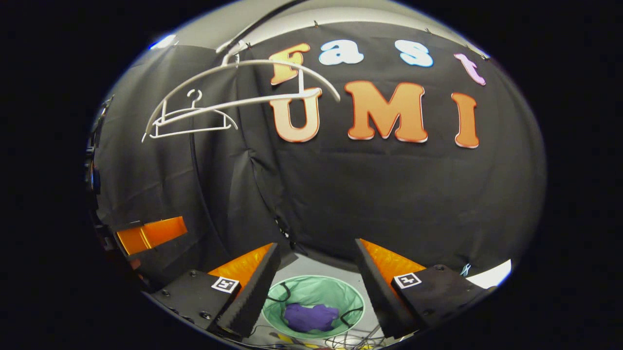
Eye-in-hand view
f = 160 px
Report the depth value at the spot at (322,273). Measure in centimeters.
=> 87.2 centimeters.
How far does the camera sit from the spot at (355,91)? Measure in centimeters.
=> 62.5 centimeters.
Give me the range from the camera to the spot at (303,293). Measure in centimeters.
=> 50.1 centimeters.
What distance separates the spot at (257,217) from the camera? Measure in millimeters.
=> 1021 millimeters.
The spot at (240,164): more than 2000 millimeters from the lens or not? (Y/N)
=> N.
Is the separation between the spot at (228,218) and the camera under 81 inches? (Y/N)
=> Y.
